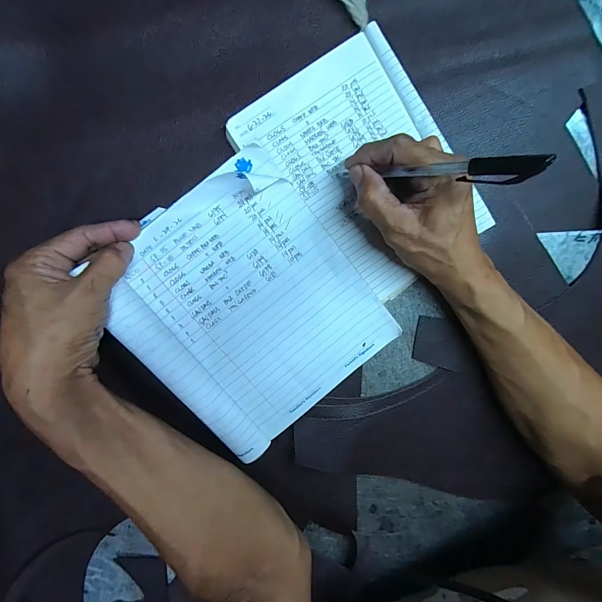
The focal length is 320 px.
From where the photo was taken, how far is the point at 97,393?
227 millimetres

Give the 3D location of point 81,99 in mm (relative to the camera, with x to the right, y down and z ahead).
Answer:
(-176, -162, 261)

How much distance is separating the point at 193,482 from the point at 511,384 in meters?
0.273

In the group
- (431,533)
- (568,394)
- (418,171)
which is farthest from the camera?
(431,533)

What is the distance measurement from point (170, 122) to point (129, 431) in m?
0.247

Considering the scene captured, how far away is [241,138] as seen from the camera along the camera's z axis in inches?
10.43

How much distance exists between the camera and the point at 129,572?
31.4cm

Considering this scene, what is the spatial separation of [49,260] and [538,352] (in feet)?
1.205

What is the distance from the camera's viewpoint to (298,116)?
26.8 centimetres

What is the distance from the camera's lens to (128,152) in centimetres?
27.3

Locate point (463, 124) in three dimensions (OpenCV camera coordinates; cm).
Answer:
(14.7, -16.0, 29.2)

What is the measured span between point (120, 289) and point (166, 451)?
0.420 feet

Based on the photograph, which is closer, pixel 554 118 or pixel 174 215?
pixel 174 215

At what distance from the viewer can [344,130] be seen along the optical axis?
0.905 ft

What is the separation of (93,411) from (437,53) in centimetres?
39.9

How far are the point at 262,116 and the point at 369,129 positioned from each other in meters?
0.092

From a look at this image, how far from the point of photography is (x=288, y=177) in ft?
0.898

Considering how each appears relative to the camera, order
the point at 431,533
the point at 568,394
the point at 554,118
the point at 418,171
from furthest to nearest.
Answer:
the point at 431,533
the point at 554,118
the point at 568,394
the point at 418,171

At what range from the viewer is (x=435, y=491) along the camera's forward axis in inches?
13.09

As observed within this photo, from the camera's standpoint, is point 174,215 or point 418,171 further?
point 174,215

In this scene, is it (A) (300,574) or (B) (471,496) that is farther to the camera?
(B) (471,496)

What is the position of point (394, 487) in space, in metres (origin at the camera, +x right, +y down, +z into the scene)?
(0.096, 0.190, 0.330)

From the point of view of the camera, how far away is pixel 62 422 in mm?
206
